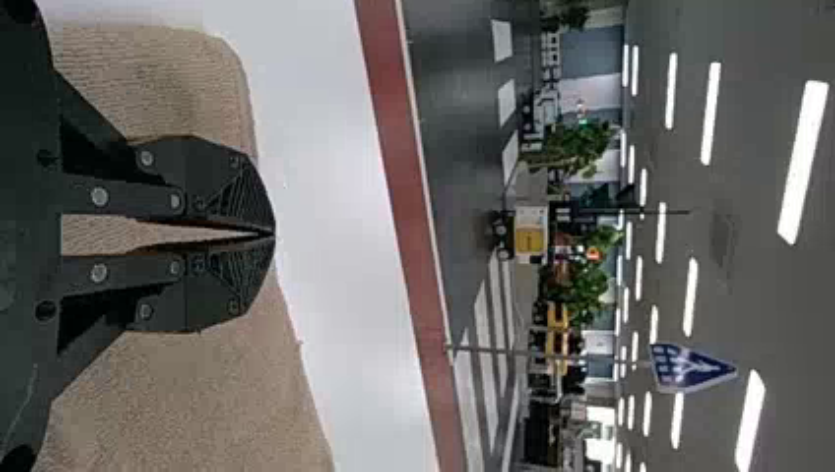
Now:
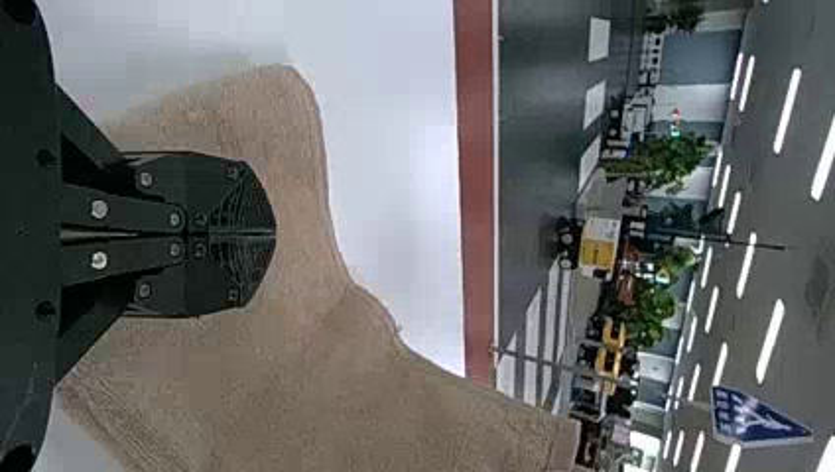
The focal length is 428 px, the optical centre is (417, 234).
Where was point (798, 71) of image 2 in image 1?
[674, 55]
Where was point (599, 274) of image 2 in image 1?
[535, 260]
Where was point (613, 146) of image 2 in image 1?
[529, 139]
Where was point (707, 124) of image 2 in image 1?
[609, 111]
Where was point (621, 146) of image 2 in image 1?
[536, 139]
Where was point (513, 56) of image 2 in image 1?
[426, 62]
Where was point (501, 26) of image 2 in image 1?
[407, 28]
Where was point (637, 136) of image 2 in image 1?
[549, 128]
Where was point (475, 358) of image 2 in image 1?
[430, 359]
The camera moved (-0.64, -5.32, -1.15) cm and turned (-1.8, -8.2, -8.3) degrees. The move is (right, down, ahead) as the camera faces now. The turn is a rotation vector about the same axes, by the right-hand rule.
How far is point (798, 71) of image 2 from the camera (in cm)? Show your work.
Same point in image 1: (674, 55)
Lens distortion: small
Corrected for the turn = (674, 55) rotated by (1.8, 8.2, 8.3) degrees = (799, 67)
Parallax in y = 67 - 71 = -4 px, too small to triangulate
Depth by eye ~ 628.8 cm
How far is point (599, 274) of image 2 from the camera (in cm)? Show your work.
Same point in image 1: (535, 260)
Lens distortion: small
Corrected for the turn = (535, 260) rotated by (1.8, 8.2, 8.3) degrees = (599, 270)
Parallax in y = 270 - 274 = -4 px, too small to triangulate
Depth by eye ~ 541.2 cm
